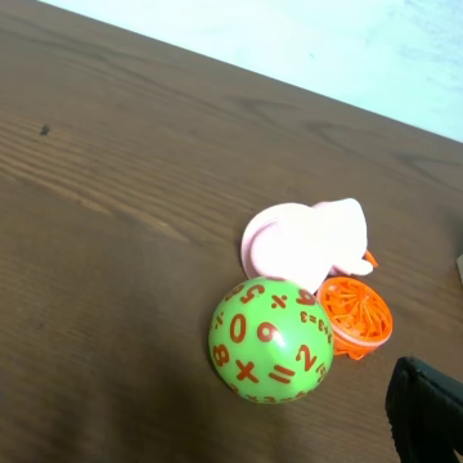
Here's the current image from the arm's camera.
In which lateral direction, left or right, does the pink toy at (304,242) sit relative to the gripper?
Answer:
right
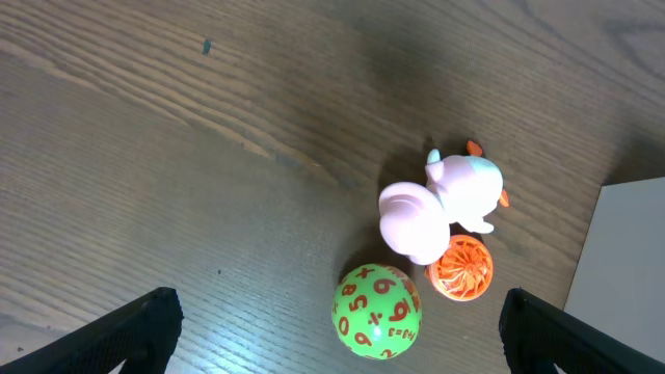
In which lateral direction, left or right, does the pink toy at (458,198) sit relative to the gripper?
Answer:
right
